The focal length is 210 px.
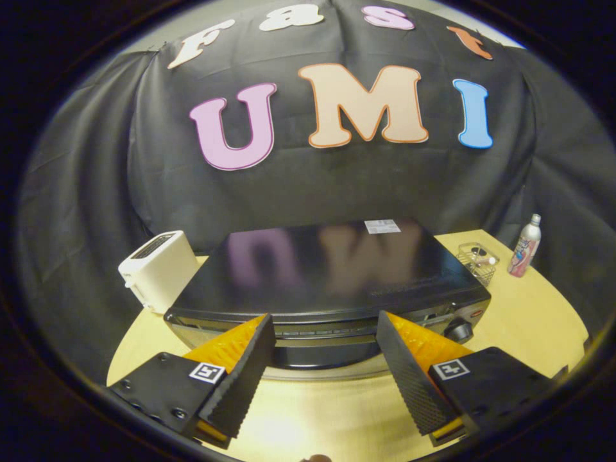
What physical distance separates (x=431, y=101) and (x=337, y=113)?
0.299 m

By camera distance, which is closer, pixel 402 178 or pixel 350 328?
pixel 350 328

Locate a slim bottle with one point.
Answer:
(525, 246)

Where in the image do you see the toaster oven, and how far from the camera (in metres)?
(326, 282), 0.196 metres

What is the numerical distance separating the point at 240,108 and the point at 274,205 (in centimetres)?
36.3

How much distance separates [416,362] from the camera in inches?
2.69

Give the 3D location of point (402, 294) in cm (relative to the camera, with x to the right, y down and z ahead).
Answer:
(8.2, 6.4, 16.2)

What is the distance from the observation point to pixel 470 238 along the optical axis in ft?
1.837

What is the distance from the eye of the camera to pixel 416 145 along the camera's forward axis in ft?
1.650

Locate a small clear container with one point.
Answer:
[477,262]

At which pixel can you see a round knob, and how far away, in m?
(459,330), 0.148 m

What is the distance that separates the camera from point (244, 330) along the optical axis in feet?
0.380

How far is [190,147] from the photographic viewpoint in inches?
21.89

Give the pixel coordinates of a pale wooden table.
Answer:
[531,321]

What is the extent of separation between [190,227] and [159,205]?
17.4 cm

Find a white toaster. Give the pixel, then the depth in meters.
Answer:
[159,269], 0.388 meters

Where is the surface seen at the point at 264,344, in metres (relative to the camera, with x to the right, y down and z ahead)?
(-0.030, 0.081, 0.113)

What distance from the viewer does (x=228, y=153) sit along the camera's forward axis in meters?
0.559

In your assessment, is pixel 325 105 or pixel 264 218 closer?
pixel 325 105

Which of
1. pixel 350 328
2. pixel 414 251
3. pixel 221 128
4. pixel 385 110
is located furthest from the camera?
pixel 221 128

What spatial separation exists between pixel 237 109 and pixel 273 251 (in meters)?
0.521

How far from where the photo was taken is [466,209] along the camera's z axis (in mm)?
583

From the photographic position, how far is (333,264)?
0.223 meters
